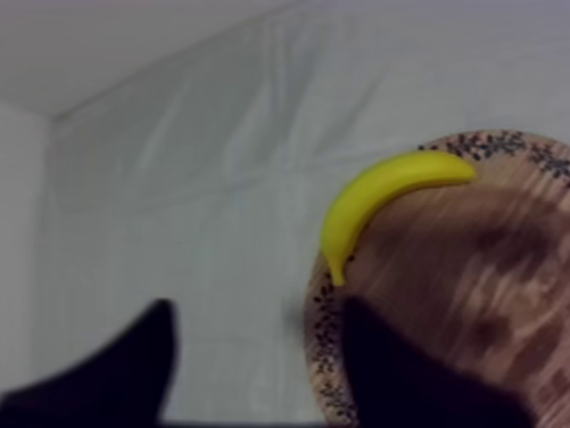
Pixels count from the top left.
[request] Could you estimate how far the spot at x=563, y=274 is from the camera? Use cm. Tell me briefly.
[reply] About 29 centimetres from the camera.
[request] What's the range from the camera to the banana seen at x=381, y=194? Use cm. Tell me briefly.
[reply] Estimated at 35 centimetres.
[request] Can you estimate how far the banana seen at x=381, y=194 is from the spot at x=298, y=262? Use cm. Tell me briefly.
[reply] Close to 11 centimetres.
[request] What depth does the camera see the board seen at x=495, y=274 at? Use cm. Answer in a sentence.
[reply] It's 32 centimetres away.
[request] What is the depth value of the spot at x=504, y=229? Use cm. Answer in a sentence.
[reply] It's roughly 32 centimetres from the lens.
